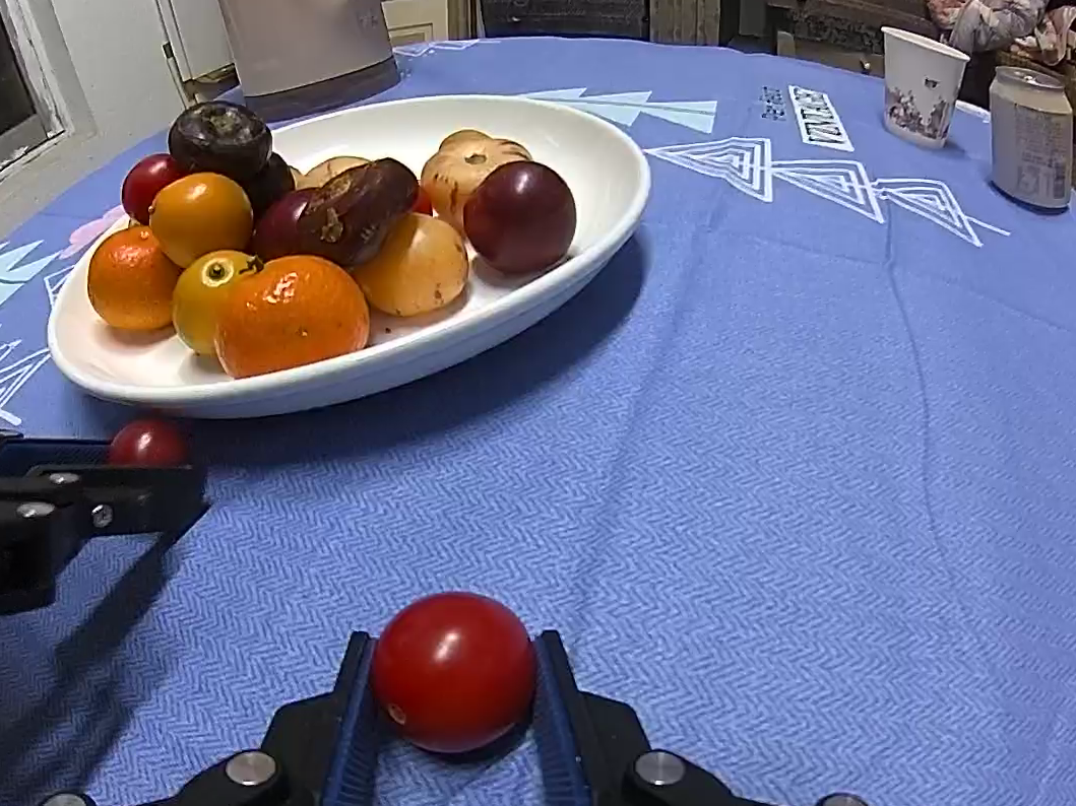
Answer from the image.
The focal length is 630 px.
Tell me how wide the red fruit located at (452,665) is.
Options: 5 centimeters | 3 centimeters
3 centimeters
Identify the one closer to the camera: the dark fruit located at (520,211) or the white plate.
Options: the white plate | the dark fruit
the dark fruit
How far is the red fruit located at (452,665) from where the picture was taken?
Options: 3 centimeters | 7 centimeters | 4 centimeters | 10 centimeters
10 centimeters
